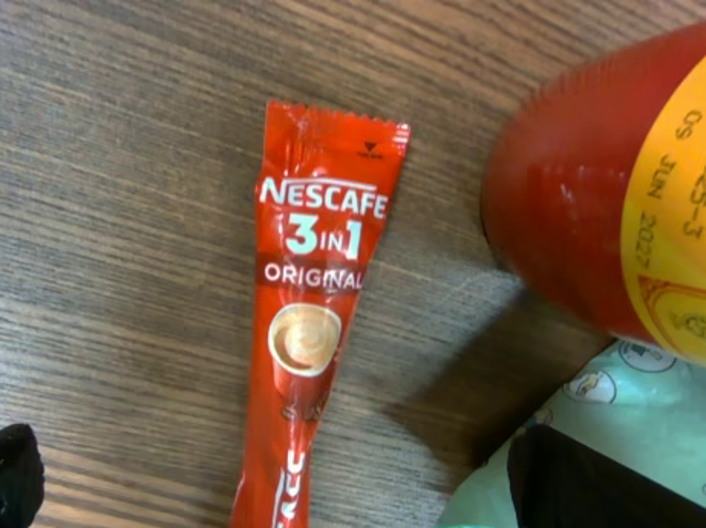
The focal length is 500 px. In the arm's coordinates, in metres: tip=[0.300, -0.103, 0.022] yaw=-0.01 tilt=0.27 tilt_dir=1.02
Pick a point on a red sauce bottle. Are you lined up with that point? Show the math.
Red sauce bottle: pixel (576, 138)
Going straight down, the gripper lands at: (265, 397)
Error right in the picture ≈ 0.051 m
Error up in the picture ≈ 0.060 m
Picture right, in the arm's axes = (cos(yaw), sin(yaw)) = (cos(-0.01), sin(-0.01)) = (1.000, -0.010)
Picture up, in the arm's axes = (-sin(yaw), cos(yaw)) = (0.010, 1.000)
Move = error right × picture right + error up × picture up = 0.051 × (1.000, -0.010) + 0.060 × (0.010, 1.000) = (0.052, 0.059) m
New position = tip + move = (0.300, -0.103) + (0.052, 0.059) = (0.352, -0.044) m
Distance to move = √(0.052² + 0.059²) = 0.079 m
Lined up (within 0.02 m)? 0.079 ≥ 0.02, so no
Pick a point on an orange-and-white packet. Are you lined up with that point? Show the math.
Orange-and-white packet: pixel (334, 152)
Going straight down, the gripper lands at: (265, 397)
Error right in the picture ≈ 0.014 m
Error up in the picture ≈ 0.057 m
Picture right, in the arm's axes = (cos(yaw), sin(yaw)) = (cos(-0.01), sin(-0.01)) = (1.000, -0.010)
Picture up, in the arm's axes = (-sin(yaw), cos(yaw)) = (0.010, 1.000)
Move = error right × picture right + error up × picture up = 0.014 × (1.000, -0.010) + 0.057 × (0.010, 1.000) = (0.015, 0.057) m
New position = tip + move = (0.300, -0.103) + (0.015, 0.057) = (0.315, -0.046) m
Distance to move = √(0.015² + 0.057²) = 0.059 m
Lined up (within 0.02 m)? 0.059 ≥ 0.02, so no
